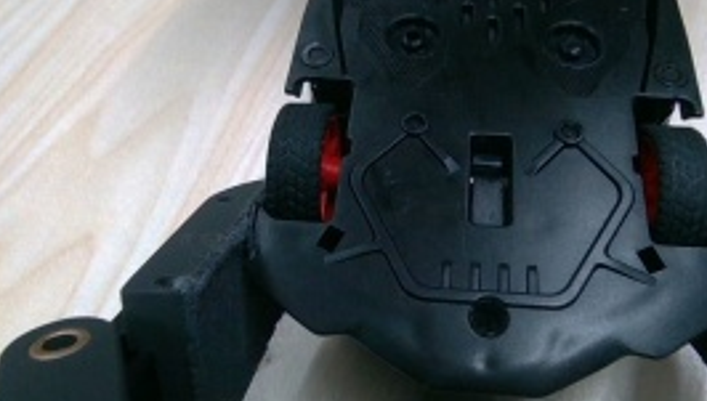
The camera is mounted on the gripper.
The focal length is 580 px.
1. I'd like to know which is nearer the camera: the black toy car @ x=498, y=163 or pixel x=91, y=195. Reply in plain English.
Of the black toy car @ x=498, y=163 and pixel x=91, y=195, the lower depth value goes to the black toy car @ x=498, y=163.
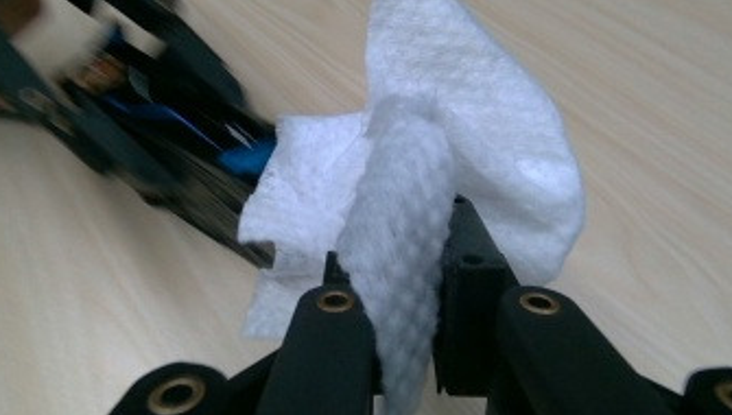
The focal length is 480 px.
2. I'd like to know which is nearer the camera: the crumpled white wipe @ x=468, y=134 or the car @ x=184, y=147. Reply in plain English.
Of the crumpled white wipe @ x=468, y=134 and the car @ x=184, y=147, the lower depth value goes to the crumpled white wipe.
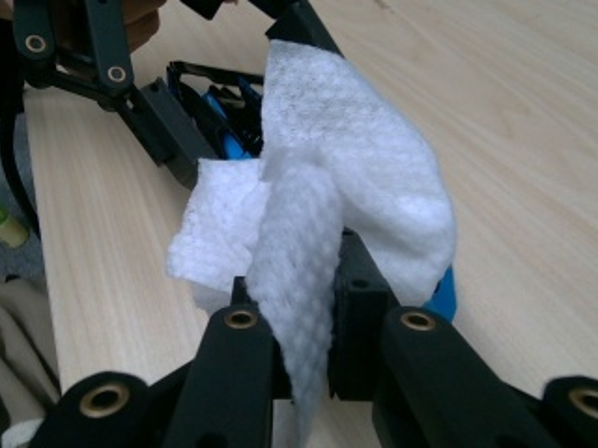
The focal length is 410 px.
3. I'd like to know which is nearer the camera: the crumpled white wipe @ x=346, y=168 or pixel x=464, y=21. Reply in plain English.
Of the crumpled white wipe @ x=346, y=168 and pixel x=464, y=21, the lower depth value goes to the crumpled white wipe @ x=346, y=168.
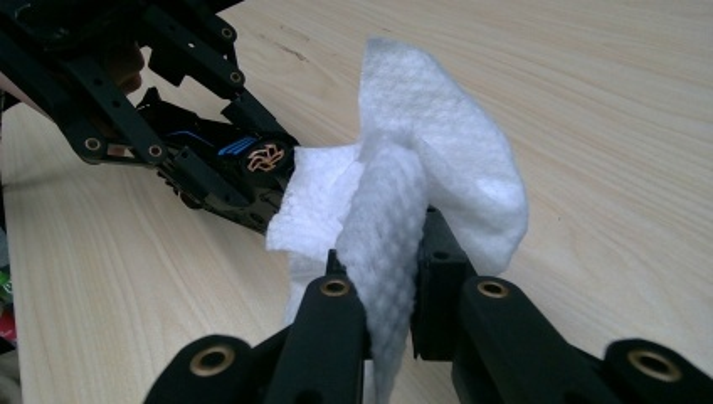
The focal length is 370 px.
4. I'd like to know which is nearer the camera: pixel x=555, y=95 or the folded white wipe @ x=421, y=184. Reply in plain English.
Of pixel x=555, y=95 and the folded white wipe @ x=421, y=184, the lower depth value goes to the folded white wipe @ x=421, y=184.
